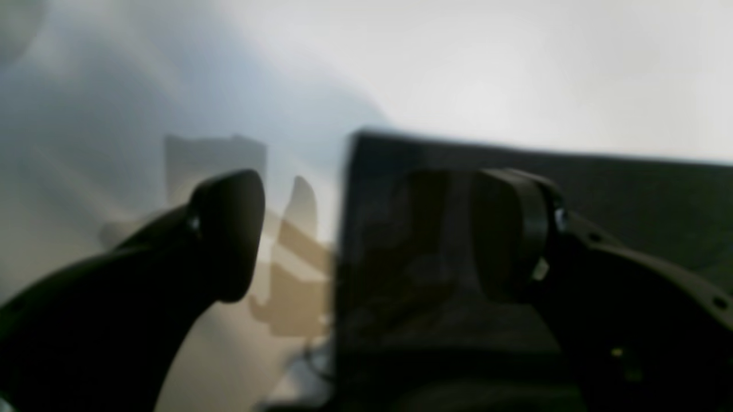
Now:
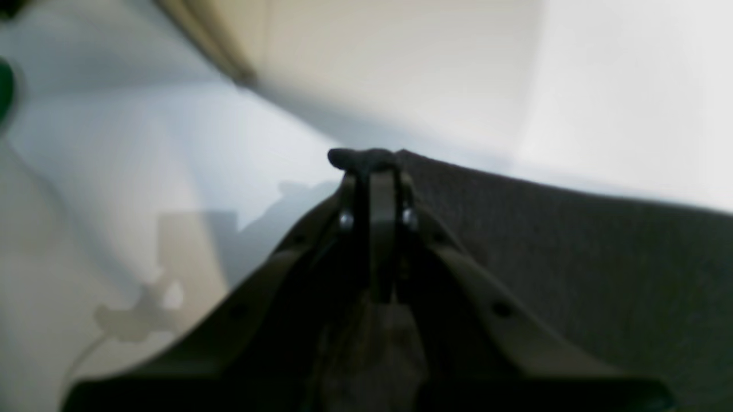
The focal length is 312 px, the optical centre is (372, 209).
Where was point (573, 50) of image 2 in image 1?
out of view
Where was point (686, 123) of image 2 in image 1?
out of view
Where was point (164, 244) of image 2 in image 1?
[153, 28]
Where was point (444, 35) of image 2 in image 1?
out of view
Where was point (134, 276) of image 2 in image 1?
[120, 84]
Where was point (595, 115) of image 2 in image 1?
out of view
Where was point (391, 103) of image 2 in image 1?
out of view
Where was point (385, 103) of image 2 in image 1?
out of view
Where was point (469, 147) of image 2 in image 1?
out of view
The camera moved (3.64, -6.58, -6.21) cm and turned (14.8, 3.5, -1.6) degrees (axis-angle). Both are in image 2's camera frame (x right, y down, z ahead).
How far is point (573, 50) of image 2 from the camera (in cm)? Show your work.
Match in image 1: out of view, so can't triangulate
Depth ~ 19.4 cm
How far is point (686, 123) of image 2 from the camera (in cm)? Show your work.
Match in image 1: out of view, so can't triangulate
Depth ~ 19.3 cm
